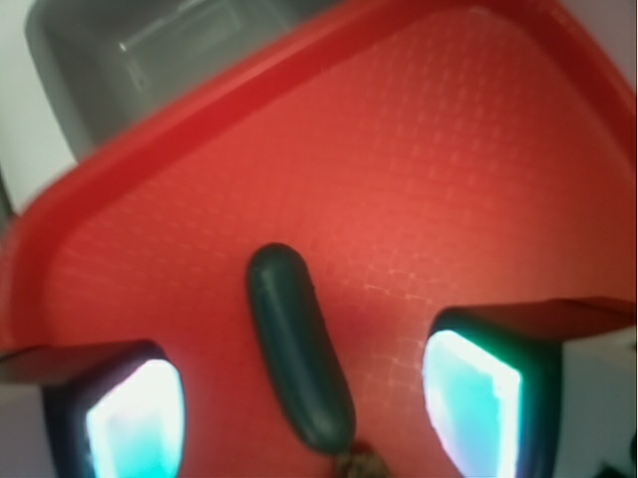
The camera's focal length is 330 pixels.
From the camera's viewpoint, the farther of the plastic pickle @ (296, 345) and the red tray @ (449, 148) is the red tray.
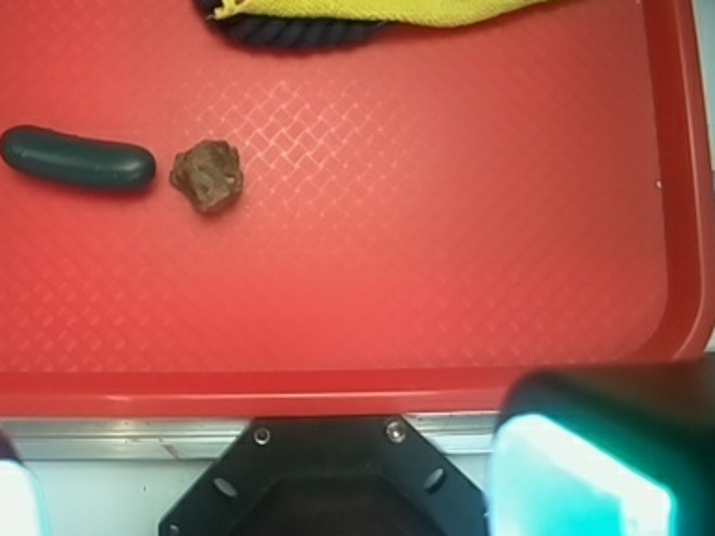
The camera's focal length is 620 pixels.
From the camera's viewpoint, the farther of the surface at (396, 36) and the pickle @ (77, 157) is the surface at (396, 36).
